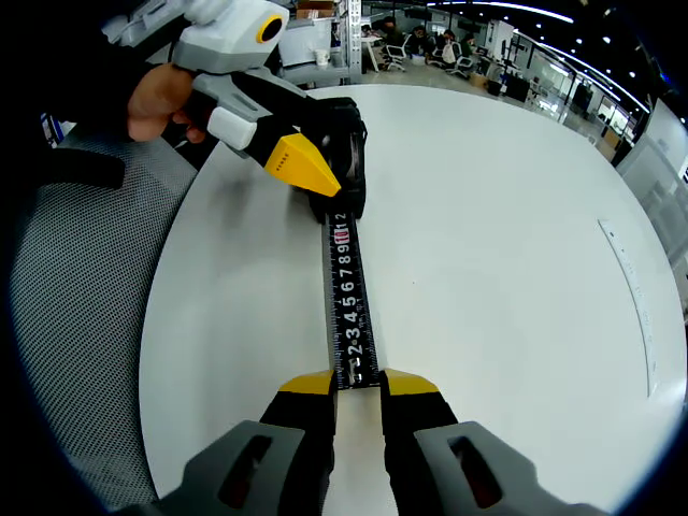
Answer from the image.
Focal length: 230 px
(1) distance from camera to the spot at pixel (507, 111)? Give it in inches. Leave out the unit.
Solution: 14.7
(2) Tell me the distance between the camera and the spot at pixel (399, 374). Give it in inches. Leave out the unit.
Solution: 3.9
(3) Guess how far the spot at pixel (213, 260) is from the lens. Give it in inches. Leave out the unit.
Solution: 6.8
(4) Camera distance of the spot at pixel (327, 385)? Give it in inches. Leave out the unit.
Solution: 3.5
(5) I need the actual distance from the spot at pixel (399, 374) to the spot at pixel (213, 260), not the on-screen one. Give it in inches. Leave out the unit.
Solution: 6.7
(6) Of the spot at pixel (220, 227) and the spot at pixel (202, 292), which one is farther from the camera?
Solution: spot at pixel (220, 227)
